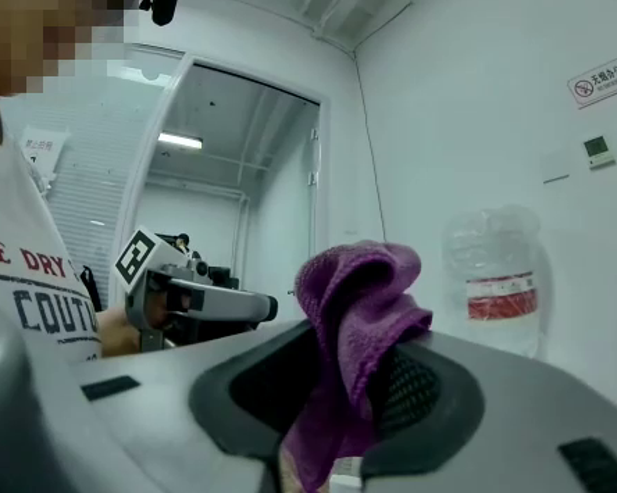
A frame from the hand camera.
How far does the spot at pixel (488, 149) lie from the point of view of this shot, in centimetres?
54 cm.
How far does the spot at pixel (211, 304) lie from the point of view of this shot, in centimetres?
19 cm.
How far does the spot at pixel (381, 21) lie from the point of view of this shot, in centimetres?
106 cm.
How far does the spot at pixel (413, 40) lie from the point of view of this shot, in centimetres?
81 cm.
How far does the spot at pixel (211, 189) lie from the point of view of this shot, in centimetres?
420 cm.
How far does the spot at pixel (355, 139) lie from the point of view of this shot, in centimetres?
130 cm.
